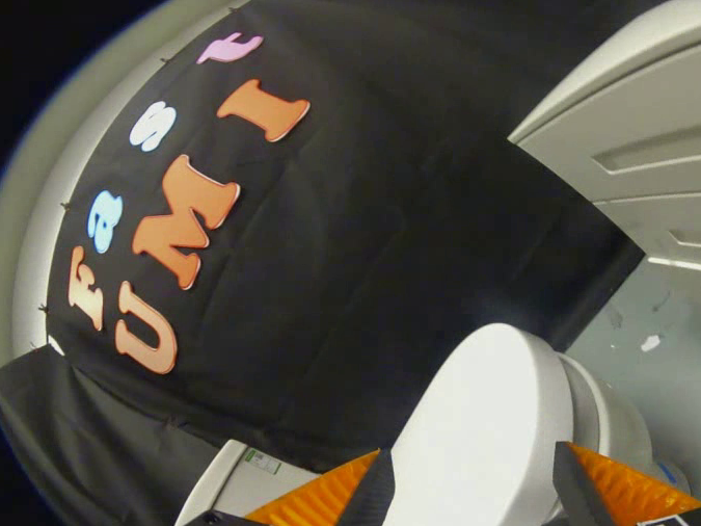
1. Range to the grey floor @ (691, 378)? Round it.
0.35 m
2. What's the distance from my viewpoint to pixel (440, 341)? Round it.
1.02 m
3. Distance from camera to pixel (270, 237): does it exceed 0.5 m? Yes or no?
Yes
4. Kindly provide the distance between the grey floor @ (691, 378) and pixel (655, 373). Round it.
0.10 m
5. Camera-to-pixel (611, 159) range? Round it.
0.24 m
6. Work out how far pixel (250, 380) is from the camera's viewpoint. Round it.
1.18 m
